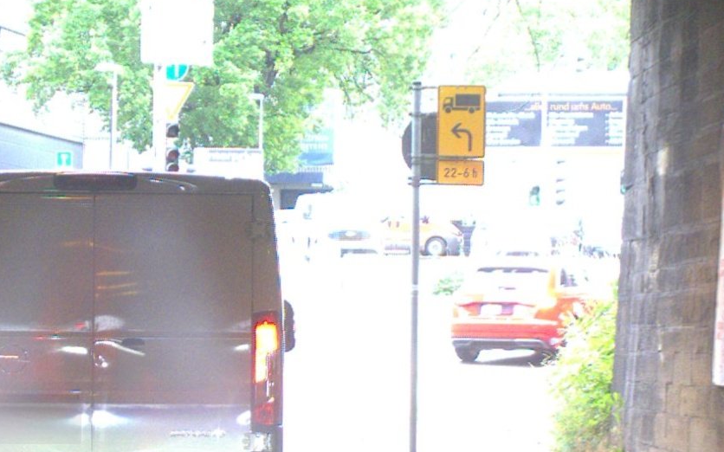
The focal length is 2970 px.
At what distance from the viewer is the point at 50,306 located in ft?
50.0

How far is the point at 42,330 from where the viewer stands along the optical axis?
15221mm

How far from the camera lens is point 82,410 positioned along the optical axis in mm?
15207

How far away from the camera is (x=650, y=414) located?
23.1 metres

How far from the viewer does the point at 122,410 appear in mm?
15221

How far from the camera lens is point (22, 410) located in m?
15.2

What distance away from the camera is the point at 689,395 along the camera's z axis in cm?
2153
